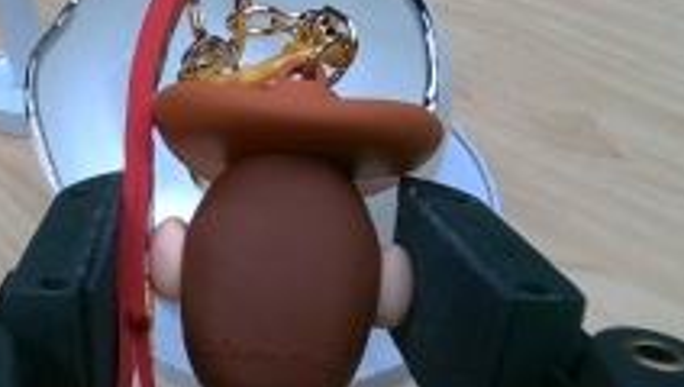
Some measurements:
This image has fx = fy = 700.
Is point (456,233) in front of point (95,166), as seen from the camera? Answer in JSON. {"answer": true}
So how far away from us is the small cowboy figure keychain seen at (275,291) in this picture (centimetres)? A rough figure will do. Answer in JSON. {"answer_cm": 8}
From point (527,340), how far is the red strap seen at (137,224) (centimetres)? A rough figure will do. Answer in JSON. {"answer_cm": 5}
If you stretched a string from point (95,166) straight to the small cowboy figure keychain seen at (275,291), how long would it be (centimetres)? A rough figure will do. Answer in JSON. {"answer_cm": 18}
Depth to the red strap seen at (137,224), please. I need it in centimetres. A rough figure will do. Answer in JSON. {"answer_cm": 9}
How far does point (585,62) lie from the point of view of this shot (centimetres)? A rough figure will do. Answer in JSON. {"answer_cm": 37}
